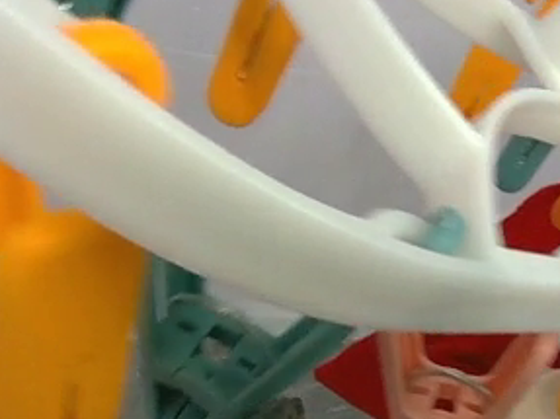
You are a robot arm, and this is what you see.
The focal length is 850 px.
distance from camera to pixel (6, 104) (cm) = 8
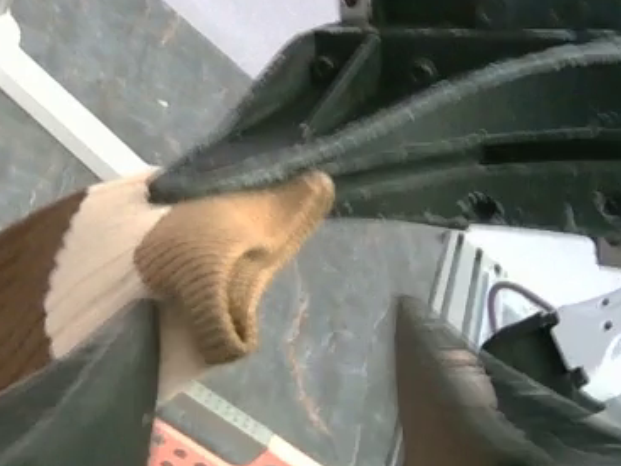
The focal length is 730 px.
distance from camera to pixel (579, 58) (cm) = 17
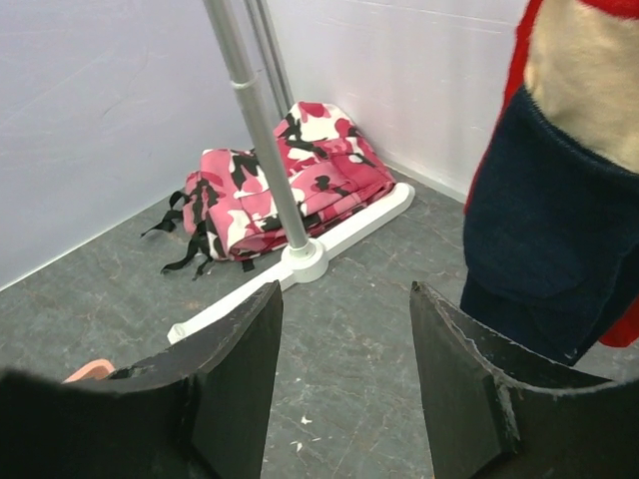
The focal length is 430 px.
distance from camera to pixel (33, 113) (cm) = 68
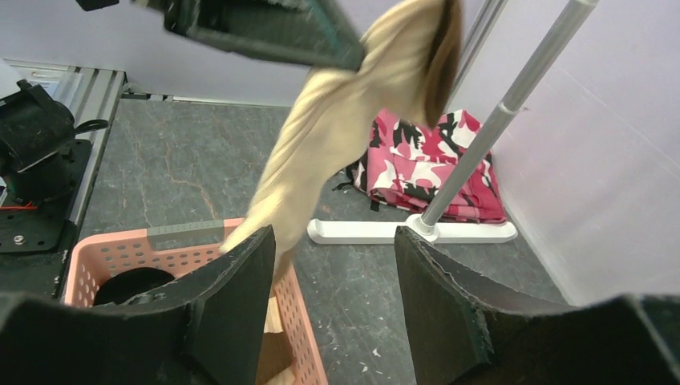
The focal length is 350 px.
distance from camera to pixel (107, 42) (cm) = 63
